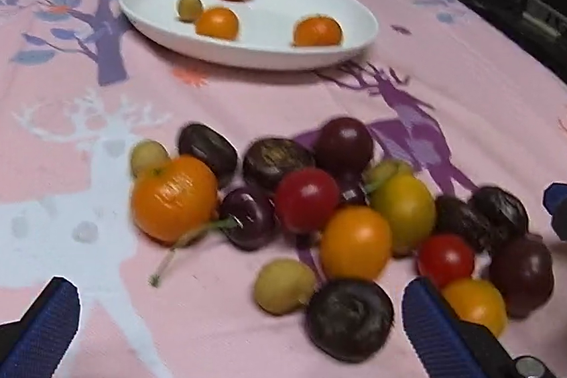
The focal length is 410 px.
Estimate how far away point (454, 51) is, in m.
0.431
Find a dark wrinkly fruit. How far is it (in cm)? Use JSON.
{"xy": [351, 313], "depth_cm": 15.3}
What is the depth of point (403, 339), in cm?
16.6
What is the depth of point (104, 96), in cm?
28.0
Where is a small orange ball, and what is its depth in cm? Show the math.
Position in the image: (313, 29)
Opposite edges: (293, 31), (342, 31)
Apparent span = 342 - 293 = 49 px
True span ≈ 4.2 cm
Distance = focal length × true span / apparent span = 410 × 4.2 / 49 = 35.1 cm
